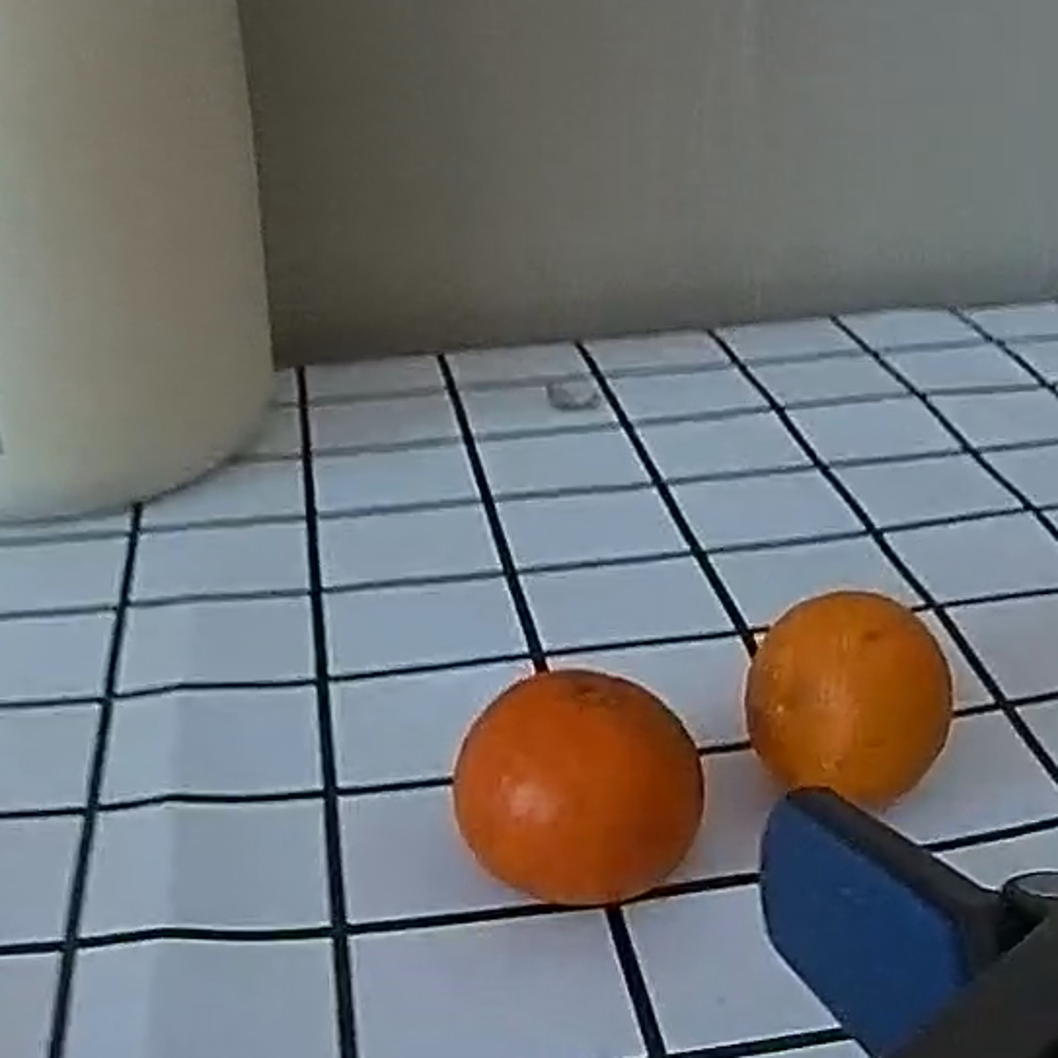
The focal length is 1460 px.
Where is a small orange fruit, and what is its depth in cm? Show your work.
Pixel: (571, 782)
Endpoints: (453, 787), (702, 787)
Apparent size = 702 - 453 = 249 px
Actual size ≈ 4.2 cm
Depth = focal length × actual size / apparent size = 1460 × 4.2 / 249 = 24.6 cm
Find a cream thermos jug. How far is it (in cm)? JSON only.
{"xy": [10, 36], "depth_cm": 34.6}
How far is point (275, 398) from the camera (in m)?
0.465
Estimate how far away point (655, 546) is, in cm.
35.8
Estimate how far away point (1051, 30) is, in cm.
47.8
